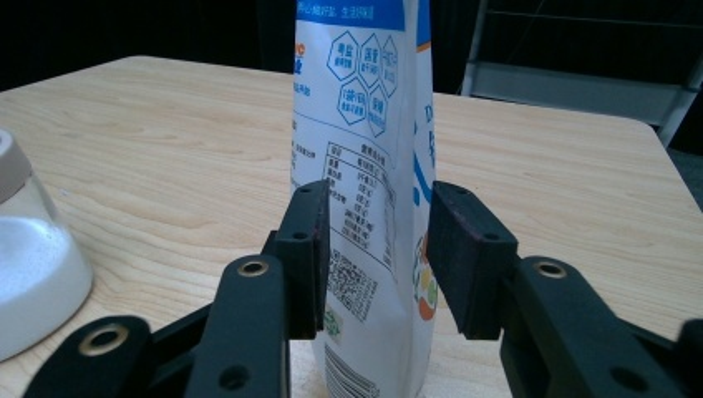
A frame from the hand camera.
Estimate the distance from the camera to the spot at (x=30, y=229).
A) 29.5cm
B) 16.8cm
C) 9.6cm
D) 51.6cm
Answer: B
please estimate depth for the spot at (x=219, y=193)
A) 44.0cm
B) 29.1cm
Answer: B
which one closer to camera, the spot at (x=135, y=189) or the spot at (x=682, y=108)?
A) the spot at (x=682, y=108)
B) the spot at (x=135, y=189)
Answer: B
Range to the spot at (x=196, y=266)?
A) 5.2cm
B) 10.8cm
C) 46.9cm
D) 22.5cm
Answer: D
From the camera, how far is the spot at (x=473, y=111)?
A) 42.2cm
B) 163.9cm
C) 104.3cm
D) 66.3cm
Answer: A
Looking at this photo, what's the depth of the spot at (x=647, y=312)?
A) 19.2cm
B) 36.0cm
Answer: A
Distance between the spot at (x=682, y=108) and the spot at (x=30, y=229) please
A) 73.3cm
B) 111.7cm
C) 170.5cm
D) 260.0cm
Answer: C
